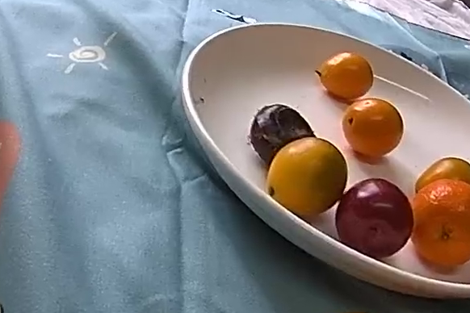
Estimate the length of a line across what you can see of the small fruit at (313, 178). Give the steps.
Physical size ≈ 3.7 cm
Endpoints: (276, 154), (340, 196)
Apparent size = √((340 − 276)² + (196 − 154)²) = 77 px
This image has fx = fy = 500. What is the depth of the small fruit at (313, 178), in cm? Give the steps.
Depth = focal length × physical size / apparent size = 500 × 3.7 / 77 = 24.0 cm
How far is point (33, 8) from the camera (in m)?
0.35
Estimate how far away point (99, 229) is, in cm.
22.1
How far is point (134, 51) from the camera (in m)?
0.32
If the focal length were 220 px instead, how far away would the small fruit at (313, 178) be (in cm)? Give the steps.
Depth = focal length × physical size / apparent size = 220 × 3.7 / 77 = 10.6 cm
